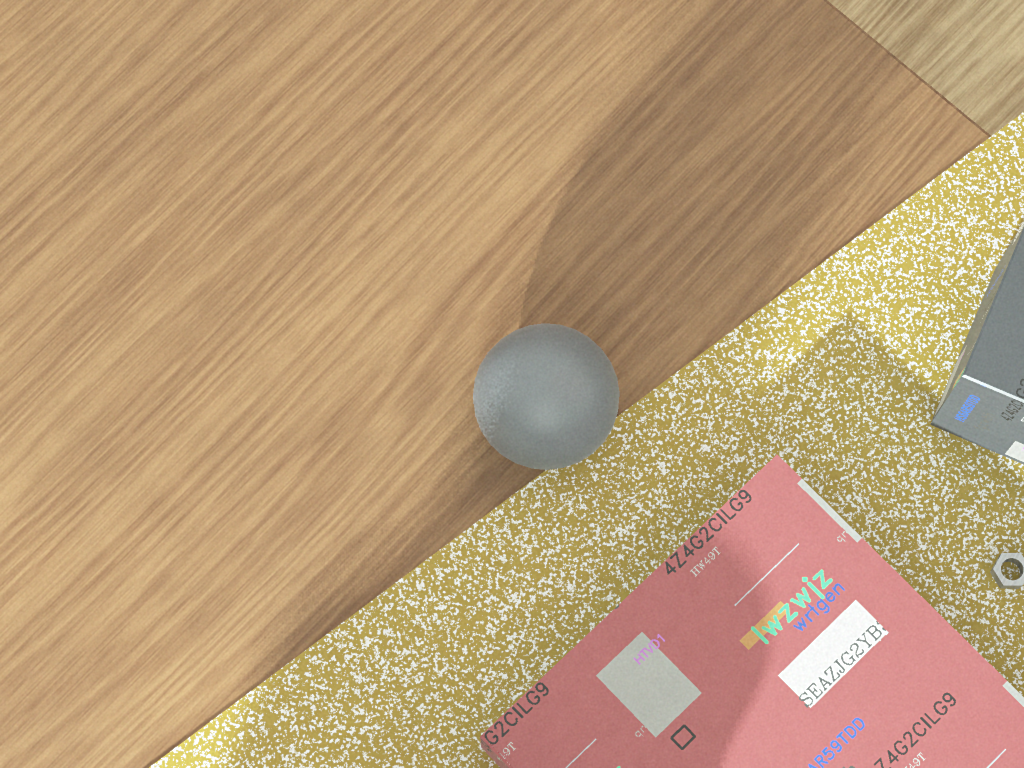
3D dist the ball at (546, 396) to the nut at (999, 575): 7.6 inches
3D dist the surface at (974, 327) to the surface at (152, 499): 13.0 inches
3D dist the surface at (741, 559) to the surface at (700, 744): 2.8 inches
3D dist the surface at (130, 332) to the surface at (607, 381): 7.8 inches
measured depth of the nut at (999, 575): 35.3 inches
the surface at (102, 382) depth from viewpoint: 36.6 inches
